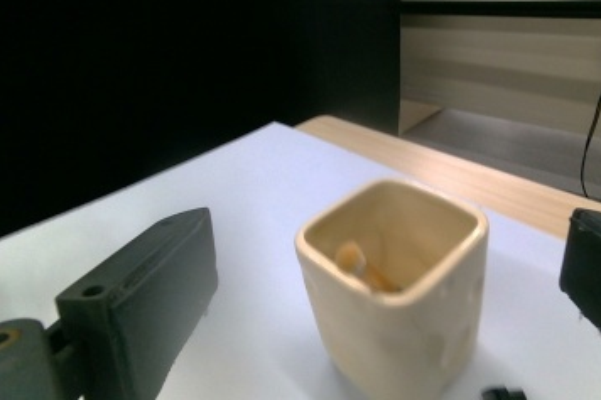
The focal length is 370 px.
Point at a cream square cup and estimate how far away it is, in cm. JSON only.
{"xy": [399, 336], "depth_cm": 16.6}
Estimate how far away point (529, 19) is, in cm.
120.4
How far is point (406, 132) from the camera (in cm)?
196.1
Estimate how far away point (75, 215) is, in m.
0.455
